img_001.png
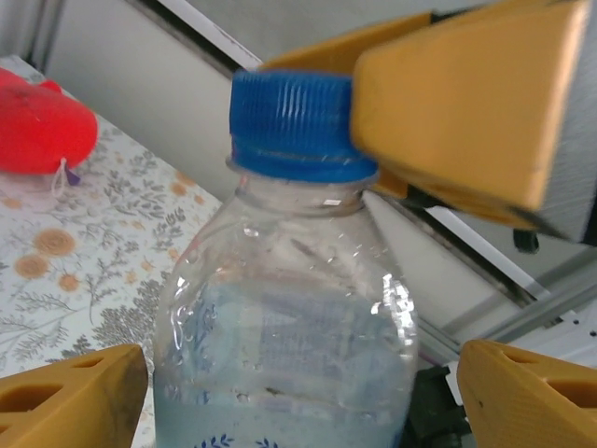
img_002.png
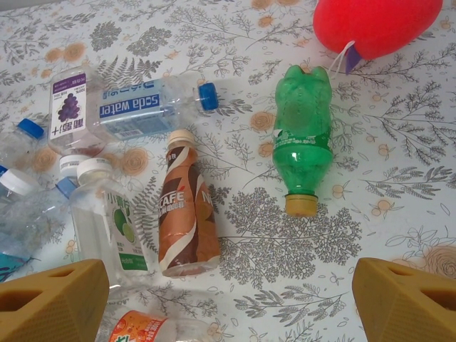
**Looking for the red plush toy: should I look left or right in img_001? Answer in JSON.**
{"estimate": "left"}

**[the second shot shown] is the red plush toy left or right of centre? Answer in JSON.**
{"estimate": "right"}

